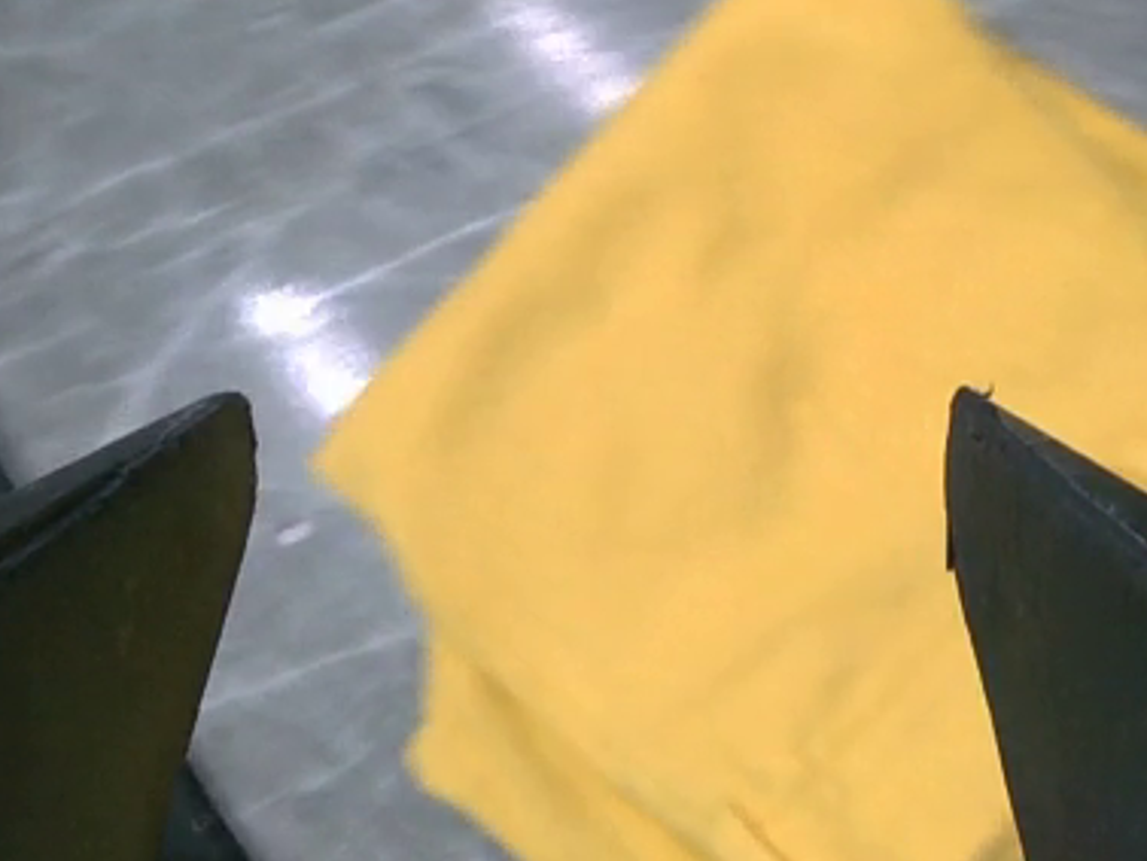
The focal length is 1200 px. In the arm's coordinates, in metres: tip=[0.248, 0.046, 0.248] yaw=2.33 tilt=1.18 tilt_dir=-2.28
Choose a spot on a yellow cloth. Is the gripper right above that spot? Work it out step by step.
Yellow cloth: at (649, 457)
Where the gripper would land: (798, 549)
Offset right in the picture ~ -0.045 m
Offset up in the picture ~ 0.029 m
Picture right, in the arm's axes = (cos(yaw), sin(yaw)) = (cos(2.33), sin(2.33)) = (-0.688, 0.725)
Picture up, in the arm's axes = (-sin(yaw), cos(yaw)) = (-0.725, -0.688)
Move = offset right * picture right + offset up * picture up = -0.045 * (-0.688, 0.725) + 0.029 * (-0.725, -0.688) = (0.010, -0.053) m
Target = tip + move = (0.248, 0.046) + (0.010, -0.053) = (0.258, -0.007) m
Length of the move = sqrt(0.010**2 + (-0.053)**2) = 0.054 m
Lined up (within 0.02 m)? 0.054 >= 0.02, so no
